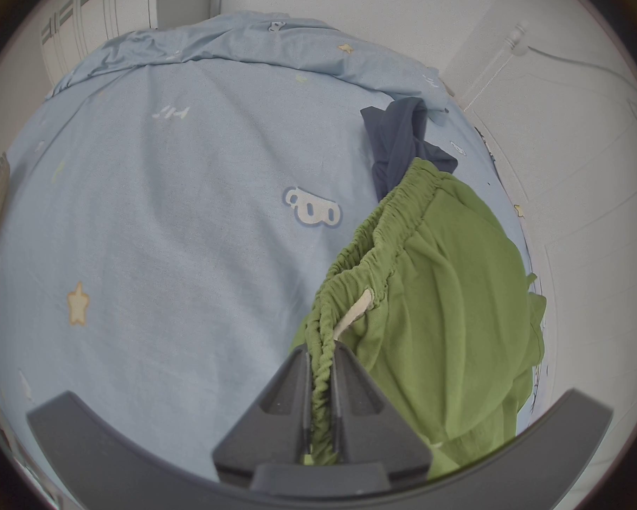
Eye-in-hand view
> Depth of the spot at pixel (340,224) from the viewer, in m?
Roughly 0.160m.
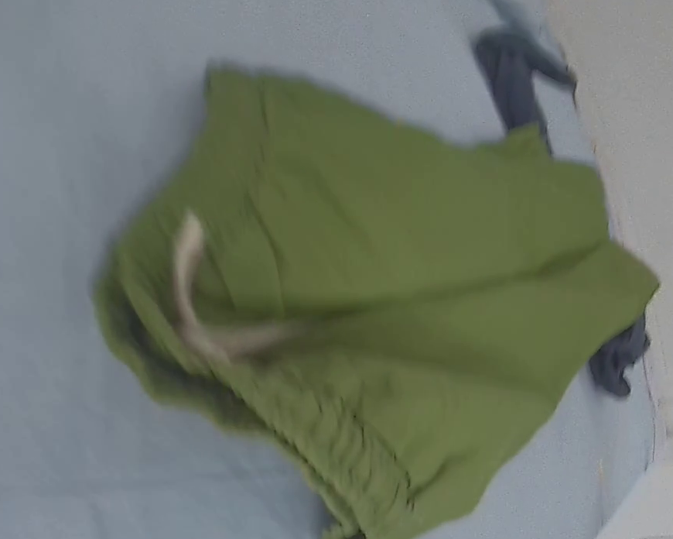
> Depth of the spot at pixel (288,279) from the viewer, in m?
Roughly 0.197m.
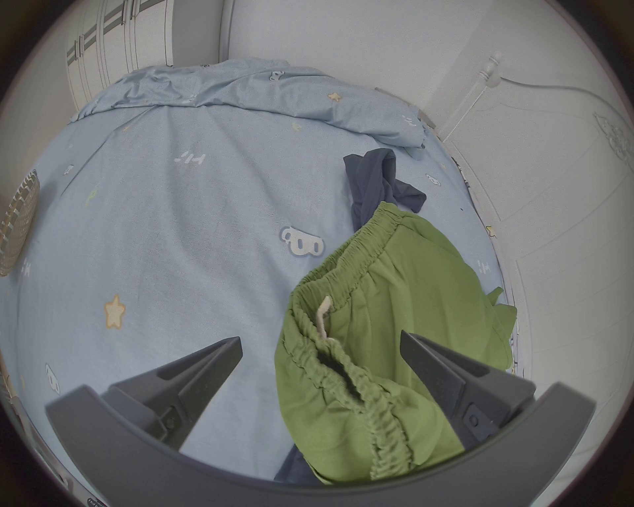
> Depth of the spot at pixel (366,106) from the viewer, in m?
Roughly 0.342m.
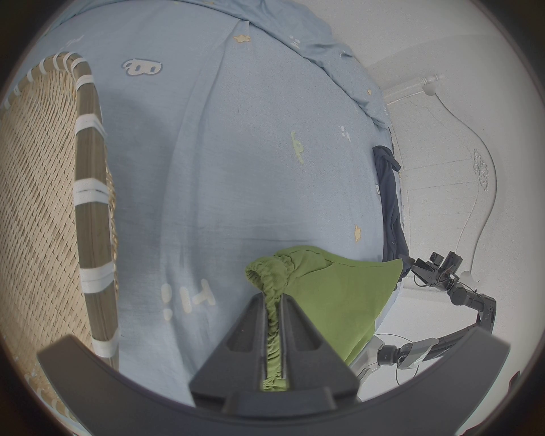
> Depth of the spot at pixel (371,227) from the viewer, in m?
Roughly 0.356m.
